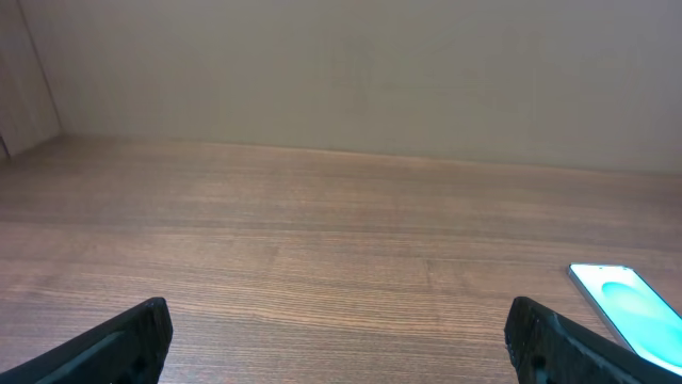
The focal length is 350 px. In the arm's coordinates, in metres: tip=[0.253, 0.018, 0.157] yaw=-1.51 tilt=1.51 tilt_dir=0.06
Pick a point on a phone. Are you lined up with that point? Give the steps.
Phone: at (643, 321)
Where the gripper would land if lowered straight down: below the image
Offset right in the image ≈ 0.290 m
Offset up in the image ≈ 0.152 m
Image right, in the arm's axes = (cos(yaw), sin(yaw)) = (cos(-1.51), sin(-1.51)) = (0.061, -0.998)
Image up, in the arm's axes = (-sin(yaw), cos(yaw)) = (0.998, 0.061)
Move = offset right × image right + offset up × image up = 0.290 × (0.061, -0.998) + 0.152 × (0.998, 0.061) = (0.169, -0.280) m
New position = tip + move = (0.253, 0.018) + (0.169, -0.280) = (0.422, -0.262) m
Length of the move = √(0.169² + (-0.280)²) = 0.327 m
Lined up (within 0.02 m)? 0.327 ≥ 0.02, so no
